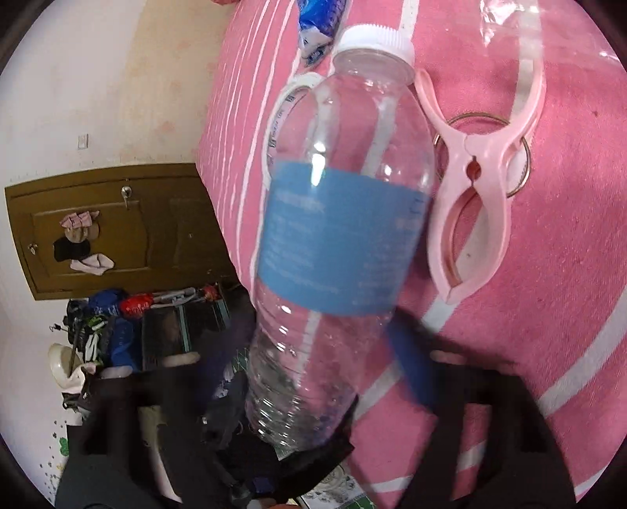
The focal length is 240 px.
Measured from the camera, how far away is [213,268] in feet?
5.478

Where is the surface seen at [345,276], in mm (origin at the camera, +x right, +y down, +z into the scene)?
(11, 9, 90)

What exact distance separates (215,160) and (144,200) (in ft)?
3.033

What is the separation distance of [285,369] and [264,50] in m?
0.457

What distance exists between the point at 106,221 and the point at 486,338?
5.533ft

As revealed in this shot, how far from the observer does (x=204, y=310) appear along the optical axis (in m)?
1.425

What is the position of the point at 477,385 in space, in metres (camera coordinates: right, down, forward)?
(0.059, 0.049, 0.064)

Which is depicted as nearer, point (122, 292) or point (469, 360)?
point (469, 360)

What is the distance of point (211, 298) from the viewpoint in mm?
1535

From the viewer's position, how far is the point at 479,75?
0.255ft

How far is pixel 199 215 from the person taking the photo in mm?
1426

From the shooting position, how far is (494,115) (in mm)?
79

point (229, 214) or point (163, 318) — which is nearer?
point (229, 214)

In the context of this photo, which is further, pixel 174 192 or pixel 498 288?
pixel 174 192

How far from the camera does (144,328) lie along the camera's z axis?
113.8 centimetres

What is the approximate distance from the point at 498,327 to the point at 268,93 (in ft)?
1.190

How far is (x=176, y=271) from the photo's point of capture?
4.938ft
